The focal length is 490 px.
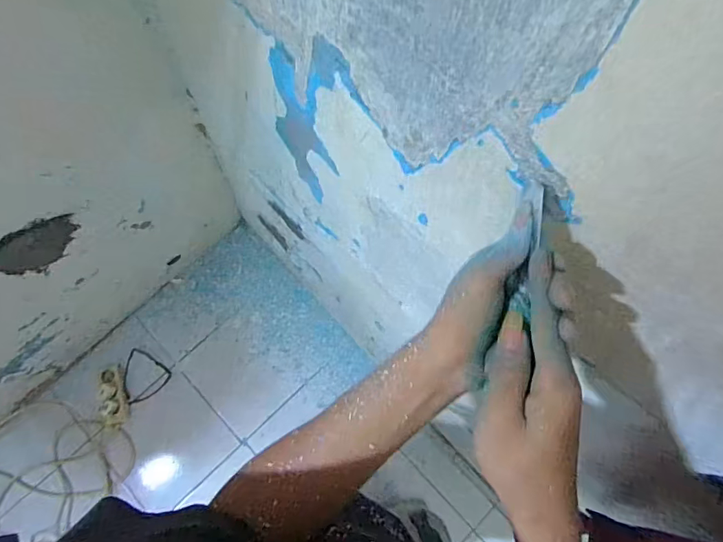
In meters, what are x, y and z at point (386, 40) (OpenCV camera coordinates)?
(0.018, -0.169, 0.356)

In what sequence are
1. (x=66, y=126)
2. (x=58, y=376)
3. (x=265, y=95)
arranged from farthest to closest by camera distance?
(x=58, y=376), (x=66, y=126), (x=265, y=95)

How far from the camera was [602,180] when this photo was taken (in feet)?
0.953

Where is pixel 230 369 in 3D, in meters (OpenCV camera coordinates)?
(-0.386, 0.291, 1.420)

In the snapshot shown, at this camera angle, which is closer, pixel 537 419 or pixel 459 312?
pixel 537 419

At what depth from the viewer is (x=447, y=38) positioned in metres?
0.308

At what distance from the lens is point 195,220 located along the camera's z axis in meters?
1.240

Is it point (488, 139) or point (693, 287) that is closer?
point (693, 287)

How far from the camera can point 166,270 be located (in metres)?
1.362

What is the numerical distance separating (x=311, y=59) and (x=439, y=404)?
13.28 inches

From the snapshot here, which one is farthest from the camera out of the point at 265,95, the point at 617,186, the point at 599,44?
the point at 265,95

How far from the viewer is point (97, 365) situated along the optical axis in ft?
4.501

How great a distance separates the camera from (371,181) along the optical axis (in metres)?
0.551

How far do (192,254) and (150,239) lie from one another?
0.951ft

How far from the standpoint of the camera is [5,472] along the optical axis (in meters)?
1.335

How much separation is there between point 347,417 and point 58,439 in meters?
1.340

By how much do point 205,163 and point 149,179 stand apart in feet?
0.461

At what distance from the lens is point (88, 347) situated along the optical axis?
1.358 meters

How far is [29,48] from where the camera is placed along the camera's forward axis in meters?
0.693

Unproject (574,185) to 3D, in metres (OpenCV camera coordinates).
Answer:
(0.134, -0.054, 0.311)

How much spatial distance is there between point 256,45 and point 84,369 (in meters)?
1.202

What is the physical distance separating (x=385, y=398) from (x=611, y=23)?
0.872ft

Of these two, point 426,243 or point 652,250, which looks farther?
point 426,243
